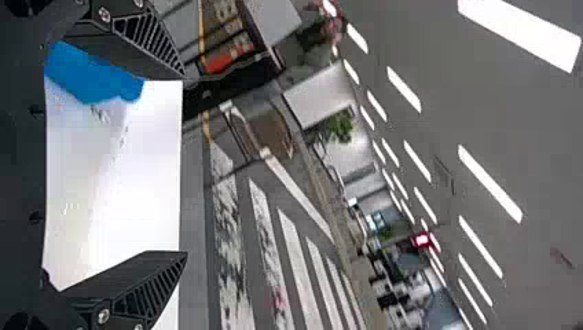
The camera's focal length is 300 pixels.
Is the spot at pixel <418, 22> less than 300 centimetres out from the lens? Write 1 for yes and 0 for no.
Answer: 0
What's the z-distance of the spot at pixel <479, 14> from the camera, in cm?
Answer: 258.1 centimetres.
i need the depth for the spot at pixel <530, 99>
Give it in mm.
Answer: 2547 millimetres.
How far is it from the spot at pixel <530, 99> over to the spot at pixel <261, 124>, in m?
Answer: 2.340 metres.
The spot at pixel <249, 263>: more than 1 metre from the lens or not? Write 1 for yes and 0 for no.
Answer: 1
